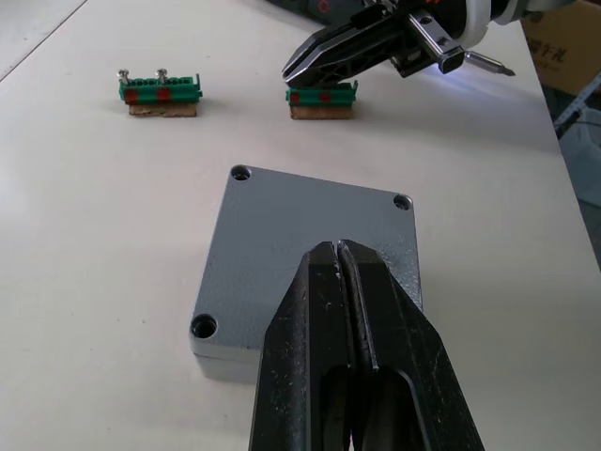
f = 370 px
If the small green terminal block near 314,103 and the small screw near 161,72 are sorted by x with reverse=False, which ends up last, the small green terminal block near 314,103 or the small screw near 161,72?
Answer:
The small green terminal block
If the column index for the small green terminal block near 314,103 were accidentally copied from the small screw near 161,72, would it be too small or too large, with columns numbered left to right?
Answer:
Too small
